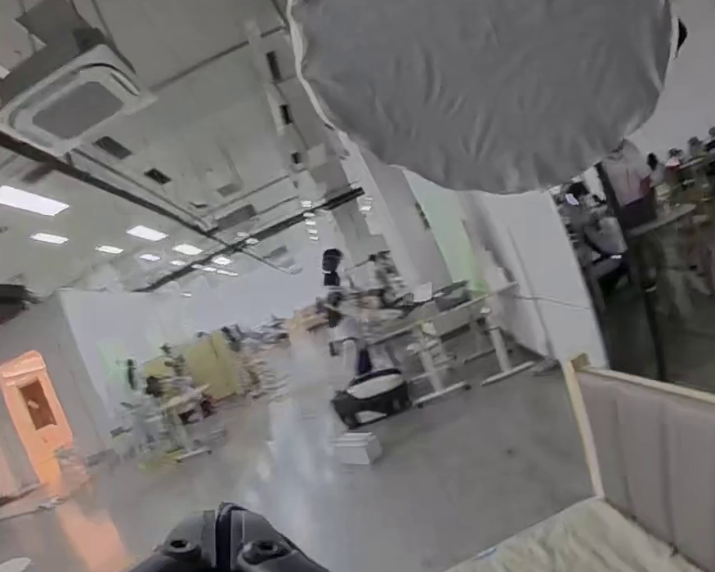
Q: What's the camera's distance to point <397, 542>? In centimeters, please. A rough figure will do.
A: I'd say 207 centimeters.
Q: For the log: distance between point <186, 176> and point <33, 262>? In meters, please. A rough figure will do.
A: Estimated: 3.14 meters.
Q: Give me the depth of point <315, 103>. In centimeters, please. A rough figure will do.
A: Around 105 centimeters.
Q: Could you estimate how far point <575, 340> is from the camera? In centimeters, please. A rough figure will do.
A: Its depth is about 292 centimeters.
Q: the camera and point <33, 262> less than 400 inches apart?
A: yep
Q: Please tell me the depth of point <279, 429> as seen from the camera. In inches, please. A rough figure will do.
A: It's about 201 inches away.
